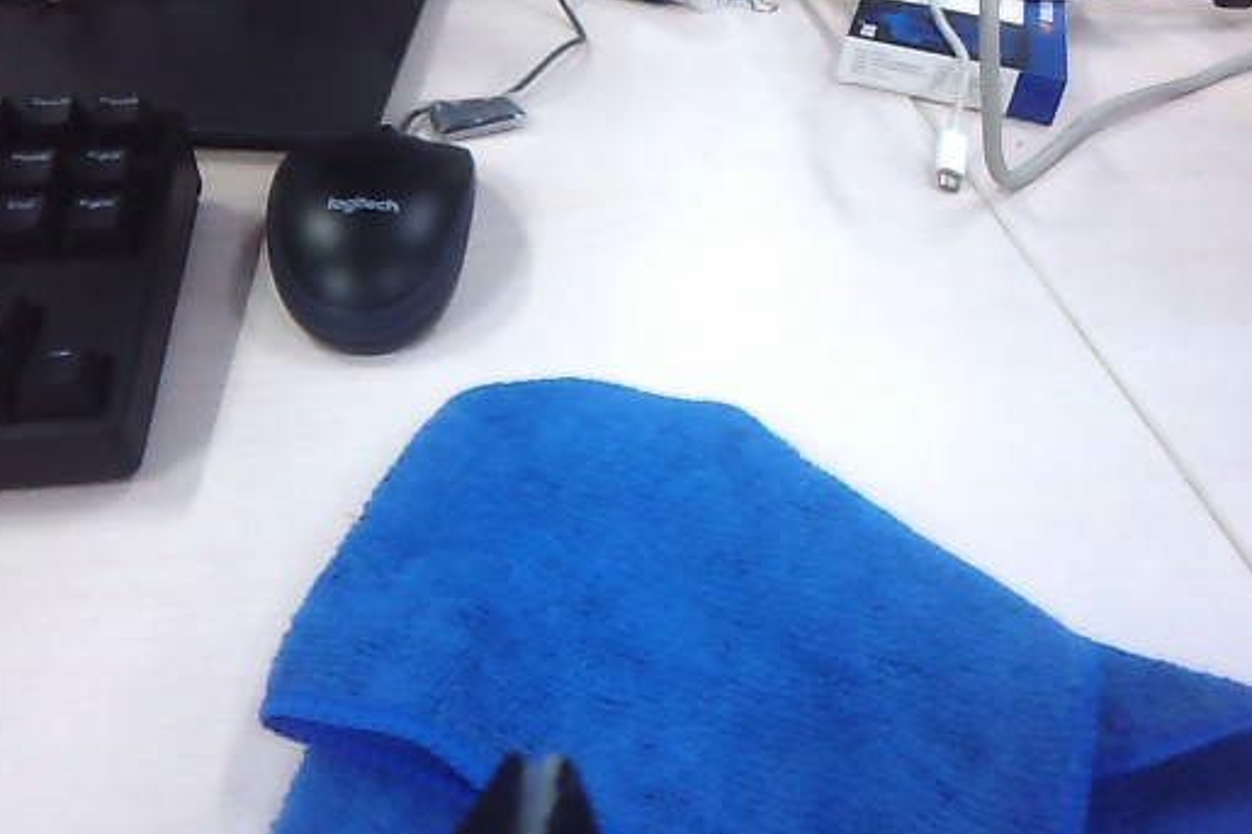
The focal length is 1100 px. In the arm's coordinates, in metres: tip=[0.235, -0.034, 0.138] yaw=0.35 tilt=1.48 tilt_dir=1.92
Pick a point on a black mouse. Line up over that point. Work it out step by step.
Black mouse: at (368, 215)
Going straight down, the gripper lands: below the picture
Error right in the picture: about -0.071 m
Error up in the picture: about 0.228 m
Picture right, in the arm's axes = (cos(yaw), sin(yaw)) = (cos(0.35), sin(0.35)) = (0.939, 0.343)
Picture up, in the arm's axes = (-sin(yaw), cos(yaw)) = (-0.343, 0.939)
Move = error right * picture right + error up * picture up = -0.071 * (0.939, 0.343) + 0.228 * (-0.343, 0.939) = (-0.145, 0.190) m
Target = tip + move = (0.235, -0.034) + (-0.145, 0.190) = (0.090, 0.156) m
Distance to move = sqrt((-0.145)^2 + 0.190^2) = 0.239 m
Lined up to begin with (within 0.02 m)? 0.239 >= 0.02, so no
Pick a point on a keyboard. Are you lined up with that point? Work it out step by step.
Keyboard: at (18, 227)
Going straight down, the gripper lands: below the picture
Error right in the picture: about -0.158 m
Error up in the picture: about 0.201 m
Picture right, in the arm's axes = (cos(yaw), sin(yaw)) = (cos(0.35), sin(0.35)) = (0.939, 0.343)
Picture up, in the arm's axes = (-sin(yaw), cos(yaw)) = (-0.343, 0.939)
Move = error right * picture right + error up * picture up = -0.158 * (0.939, 0.343) + 0.201 * (-0.343, 0.939) = (-0.217, 0.135) m
Target = tip + move = (0.235, -0.034) + (-0.217, 0.135) = (0.018, 0.101) m
Distance to move = sqrt((-0.217)^2 + 0.135^2) = 0.256 m
Lined up (within 0.02 m)? 0.256 >= 0.02, so no
